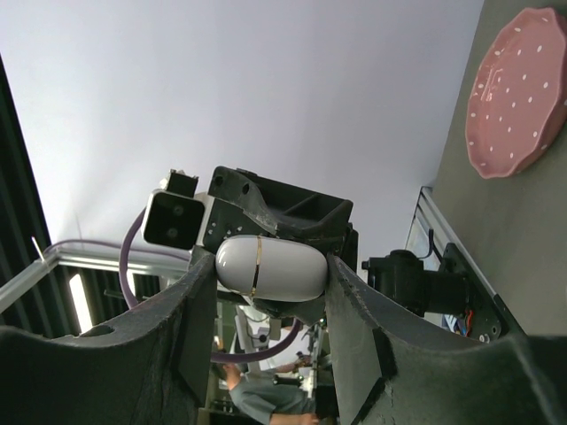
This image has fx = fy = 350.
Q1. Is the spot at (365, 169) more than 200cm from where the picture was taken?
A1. No

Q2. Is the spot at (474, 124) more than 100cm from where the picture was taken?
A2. No

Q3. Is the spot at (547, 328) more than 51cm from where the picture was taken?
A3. No

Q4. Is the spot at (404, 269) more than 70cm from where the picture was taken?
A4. No

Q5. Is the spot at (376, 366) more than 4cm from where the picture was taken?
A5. Yes

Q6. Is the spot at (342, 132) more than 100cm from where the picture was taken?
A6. No

